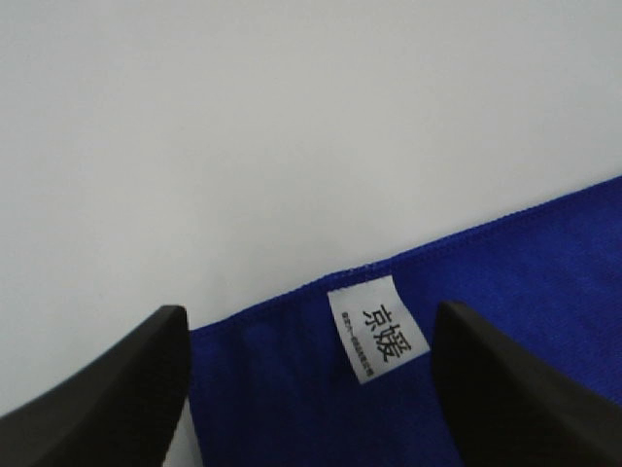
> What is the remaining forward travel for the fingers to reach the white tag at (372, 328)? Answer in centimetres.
4.7
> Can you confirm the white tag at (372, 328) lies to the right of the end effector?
Yes.
